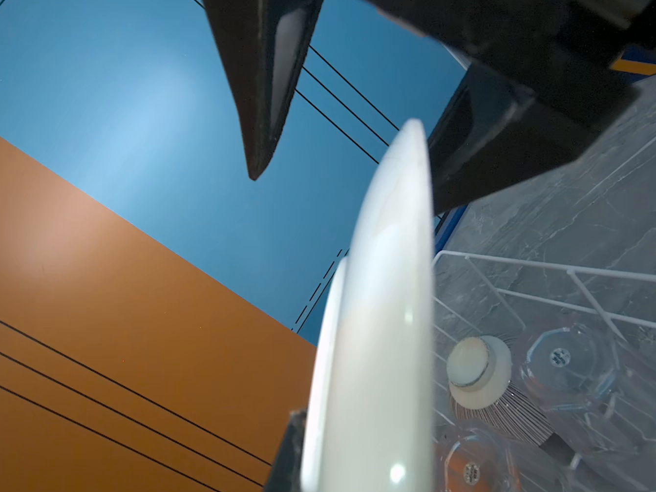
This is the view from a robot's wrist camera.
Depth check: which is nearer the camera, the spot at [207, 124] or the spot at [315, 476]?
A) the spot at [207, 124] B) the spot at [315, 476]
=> B
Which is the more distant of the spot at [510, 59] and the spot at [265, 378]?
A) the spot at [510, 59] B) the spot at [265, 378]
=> B
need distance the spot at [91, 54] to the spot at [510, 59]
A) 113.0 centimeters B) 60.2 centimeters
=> B
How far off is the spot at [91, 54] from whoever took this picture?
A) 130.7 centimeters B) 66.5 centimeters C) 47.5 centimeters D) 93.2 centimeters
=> C
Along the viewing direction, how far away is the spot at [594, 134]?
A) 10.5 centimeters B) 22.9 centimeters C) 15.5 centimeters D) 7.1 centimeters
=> D
